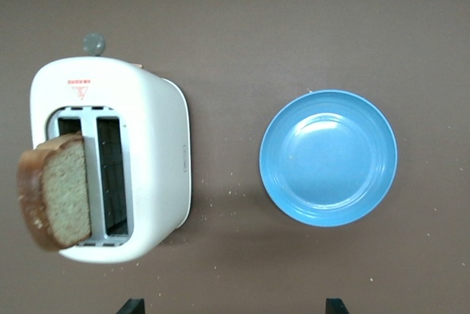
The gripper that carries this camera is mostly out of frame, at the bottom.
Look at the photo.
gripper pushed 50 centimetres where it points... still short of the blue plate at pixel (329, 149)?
no
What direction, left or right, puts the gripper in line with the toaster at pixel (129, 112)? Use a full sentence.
To grasp the toaster at pixel (129, 112), the jaws have to slide left.
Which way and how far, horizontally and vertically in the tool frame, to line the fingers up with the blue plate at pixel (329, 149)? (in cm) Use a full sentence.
The in-plane displacement from the gripper axis to the blue plate at pixel (329, 149) amounts to 12.0 centimetres to the right and 9.5 centimetres up.
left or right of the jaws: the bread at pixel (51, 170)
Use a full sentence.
For alignment with the bread at pixel (51, 170), the direction of travel is left.
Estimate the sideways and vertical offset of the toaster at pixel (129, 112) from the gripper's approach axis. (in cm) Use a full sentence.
The sideways and vertical offset from the gripper's axis to the toaster at pixel (129, 112) is 11.8 centimetres to the left and 12.7 centimetres up.
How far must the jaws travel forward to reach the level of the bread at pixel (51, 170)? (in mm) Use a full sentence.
The approach depth from the fingertips to the bread at pixel (51, 170) is about 110 millimetres.
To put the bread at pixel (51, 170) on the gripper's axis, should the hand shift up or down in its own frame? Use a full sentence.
In the tool frame, pointing straight at the bread at pixel (51, 170) requires the gripper to move up.
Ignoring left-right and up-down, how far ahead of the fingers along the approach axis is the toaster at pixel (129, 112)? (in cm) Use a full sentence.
Counting only the direction the gripper points, the toaster at pixel (129, 112) is ahead of the jaw tips by 15.7 centimetres.
